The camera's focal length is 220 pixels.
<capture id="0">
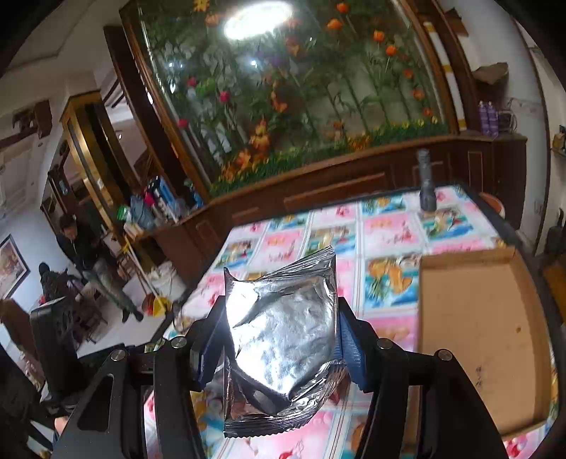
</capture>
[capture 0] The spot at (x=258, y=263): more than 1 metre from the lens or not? nope
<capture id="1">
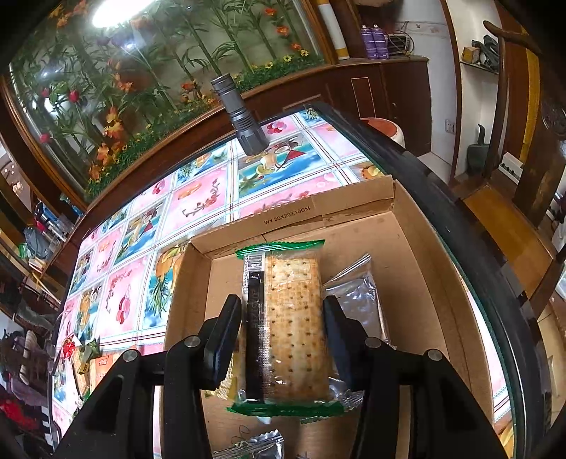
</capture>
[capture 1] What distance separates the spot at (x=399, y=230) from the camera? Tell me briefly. 0.17 metres, roughly.
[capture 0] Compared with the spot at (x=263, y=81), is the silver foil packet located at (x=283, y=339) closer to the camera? yep
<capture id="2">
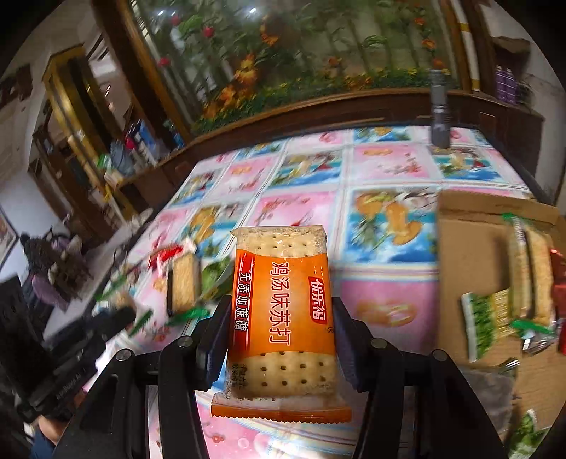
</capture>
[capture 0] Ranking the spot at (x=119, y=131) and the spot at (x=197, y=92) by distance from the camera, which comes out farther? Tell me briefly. It would be the spot at (x=119, y=131).
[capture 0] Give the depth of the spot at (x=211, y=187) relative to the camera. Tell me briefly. It's roughly 1.53 metres from the lens.
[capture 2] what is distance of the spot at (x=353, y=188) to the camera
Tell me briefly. 0.29 metres, roughly.
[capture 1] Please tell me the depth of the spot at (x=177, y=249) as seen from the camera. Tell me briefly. Maybe 0.27 metres.
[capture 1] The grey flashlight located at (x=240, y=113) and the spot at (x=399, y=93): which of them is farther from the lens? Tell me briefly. The spot at (x=399, y=93) is further.
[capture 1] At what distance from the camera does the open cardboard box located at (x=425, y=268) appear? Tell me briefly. Depth: 0.14 metres.
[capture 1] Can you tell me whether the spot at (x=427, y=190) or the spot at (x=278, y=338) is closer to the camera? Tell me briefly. the spot at (x=278, y=338)
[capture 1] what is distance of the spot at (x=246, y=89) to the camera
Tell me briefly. It's 0.92 metres away.
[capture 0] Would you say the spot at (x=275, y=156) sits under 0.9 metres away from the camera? nope
